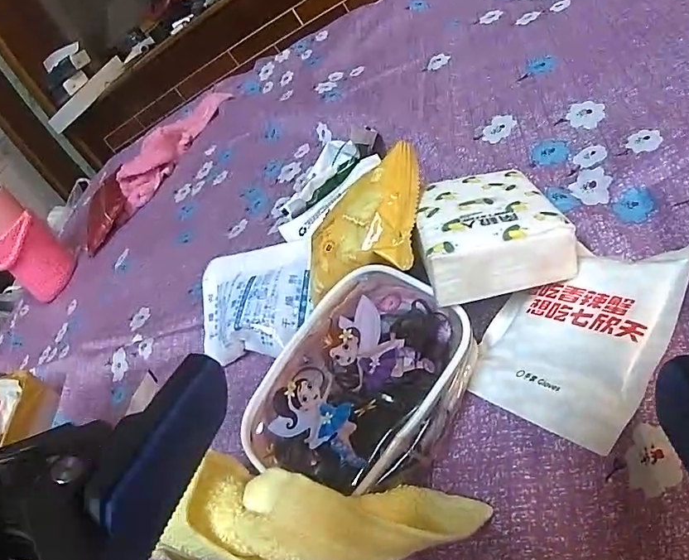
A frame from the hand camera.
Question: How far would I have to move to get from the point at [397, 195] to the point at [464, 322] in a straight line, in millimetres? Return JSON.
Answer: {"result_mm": 64}

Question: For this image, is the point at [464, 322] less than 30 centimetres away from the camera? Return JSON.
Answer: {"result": true}

